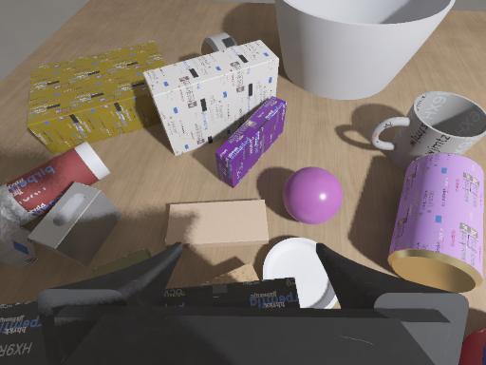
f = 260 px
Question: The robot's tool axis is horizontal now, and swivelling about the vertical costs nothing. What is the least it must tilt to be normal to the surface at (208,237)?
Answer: 89 degrees.

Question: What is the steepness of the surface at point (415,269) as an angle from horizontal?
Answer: 90 degrees.

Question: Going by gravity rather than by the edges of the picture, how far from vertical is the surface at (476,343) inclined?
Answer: 0 degrees.

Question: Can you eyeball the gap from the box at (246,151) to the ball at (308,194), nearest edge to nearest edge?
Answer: 6 centimeters.

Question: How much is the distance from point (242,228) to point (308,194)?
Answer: 8 centimeters.

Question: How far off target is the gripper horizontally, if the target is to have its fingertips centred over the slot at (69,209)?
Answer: 18 centimeters.

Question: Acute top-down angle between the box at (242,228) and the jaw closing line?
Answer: 3 degrees.

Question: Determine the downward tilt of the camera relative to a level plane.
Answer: 56 degrees.

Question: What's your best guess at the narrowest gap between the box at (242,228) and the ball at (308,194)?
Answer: 2 centimeters.

